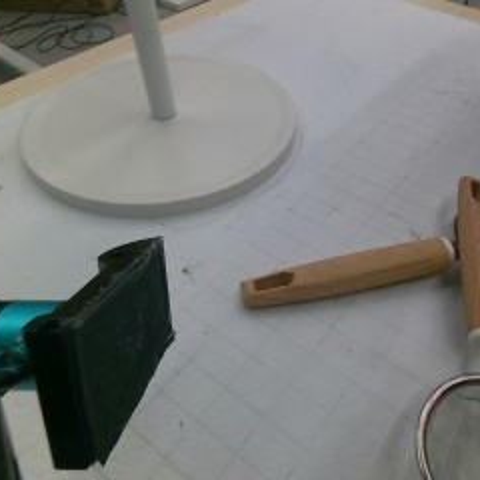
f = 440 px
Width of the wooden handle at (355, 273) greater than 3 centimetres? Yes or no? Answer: No.
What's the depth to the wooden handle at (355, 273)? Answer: Around 23.9 centimetres.
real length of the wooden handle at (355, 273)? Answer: Around 12.2 centimetres.
